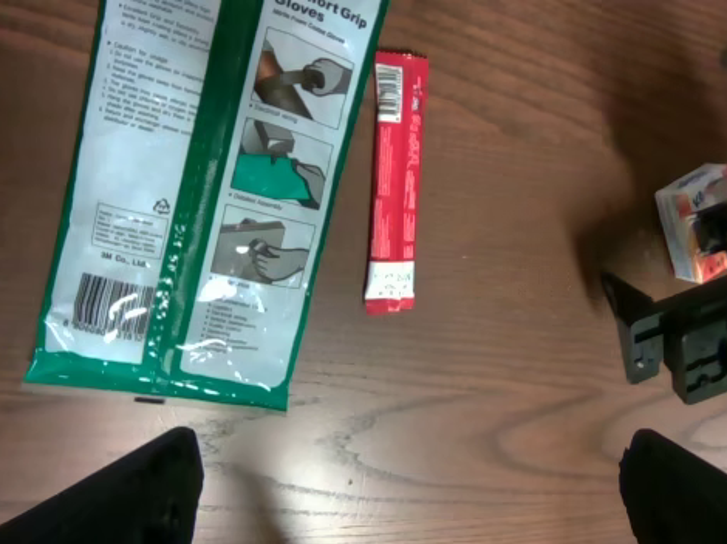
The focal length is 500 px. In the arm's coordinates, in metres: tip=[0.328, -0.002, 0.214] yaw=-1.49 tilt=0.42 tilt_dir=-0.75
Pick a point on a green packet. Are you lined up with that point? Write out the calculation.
Green packet: at (203, 184)
Going straight down, the gripper lands at: (292, 275)
Error right in the image ≈ -0.045 m
Error up in the image ≈ 0.051 m
Image right, in the arm's axes = (cos(yaw), sin(yaw)) = (cos(-1.49), sin(-1.49)) = (0.081, -0.997)
Image up, in the arm's axes = (-sin(yaw), cos(yaw)) = (0.997, 0.081)
Move = error right × image right + error up × image up = -0.045 × (0.081, -0.997) + 0.051 × (0.997, 0.081) = (0.047, 0.049) m
Target = tip + move = (0.328, -0.002) + (0.047, 0.049) = (0.375, 0.047) m
Length of the move = √(0.047² + 0.049²) = 0.068 m
Lined up (within 0.02 m)? 0.068 ≥ 0.02, so no
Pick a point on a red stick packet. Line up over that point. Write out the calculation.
Red stick packet: at (401, 67)
Going straight down, the gripper lands at: (292, 275)
Error right in the image ≈ 0.066 m
Error up in the image ≈ 0.120 m
Image right, in the arm's axes = (cos(yaw), sin(yaw)) = (cos(-1.49), sin(-1.49)) = (0.081, -0.997)
Image up, in the arm's axes = (-sin(yaw), cos(yaw)) = (0.997, 0.081)
Move = error right × image right + error up × image up = 0.066 × (0.081, -0.997) + 0.120 × (0.997, 0.081) = (0.125, -0.056) m
Target = tip + move = (0.328, -0.002) + (0.125, -0.056) = (0.453, -0.058) m
Length of the move = √(0.125² + (-0.056)²) = 0.137 m
Lined up before the move (within 0.02 m)? 0.137 ≥ 0.02, so no
